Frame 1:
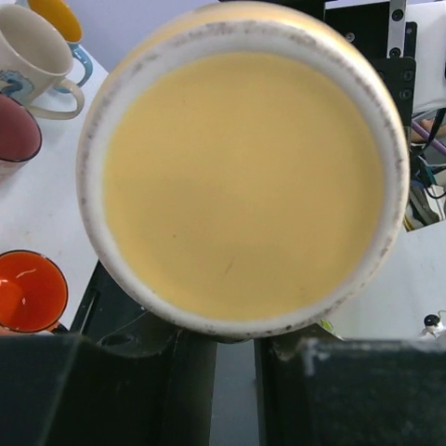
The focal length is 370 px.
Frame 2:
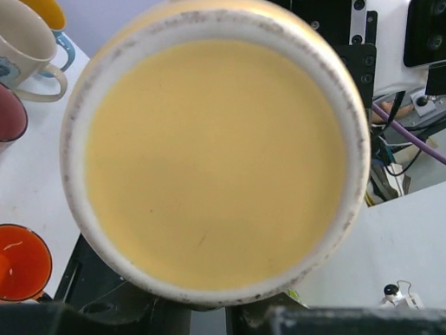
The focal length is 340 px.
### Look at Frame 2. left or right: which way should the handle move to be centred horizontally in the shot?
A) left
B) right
B

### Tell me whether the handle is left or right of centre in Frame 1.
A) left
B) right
A

